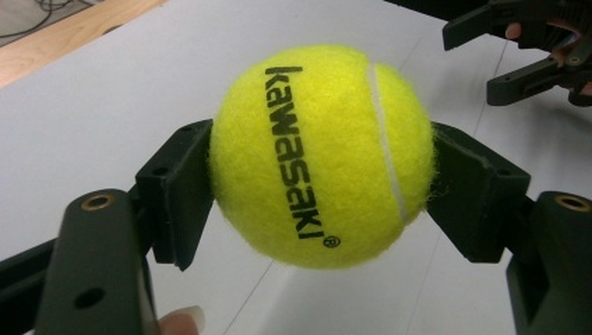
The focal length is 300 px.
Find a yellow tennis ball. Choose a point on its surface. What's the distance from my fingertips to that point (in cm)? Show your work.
Where the fingertips would meet: at (309, 154), depth ~ 10.8 cm
Yellow tennis ball: at (321, 145), depth ~ 7.5 cm
Forward = object depth - fingertip depth = 7.5 - 10.8 = -3.3 cm
Right of the fingertips ~ 0.2 cm
Down from the fingertips ~ -0.1 cm
Distance = sqrt(forward**2 + right**2 + down**2) = sqrt((-3.3)**2 + 0.2**2 + (-0.1)**2) = 3.3 cm
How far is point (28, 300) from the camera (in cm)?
6.4
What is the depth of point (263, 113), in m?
0.078
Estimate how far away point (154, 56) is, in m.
0.316
